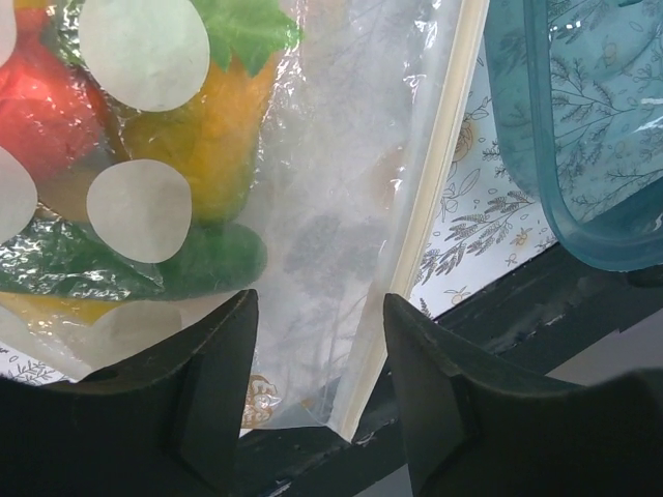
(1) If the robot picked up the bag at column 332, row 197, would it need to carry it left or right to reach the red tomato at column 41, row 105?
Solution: Left
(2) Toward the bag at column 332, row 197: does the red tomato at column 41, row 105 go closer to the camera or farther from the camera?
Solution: Farther
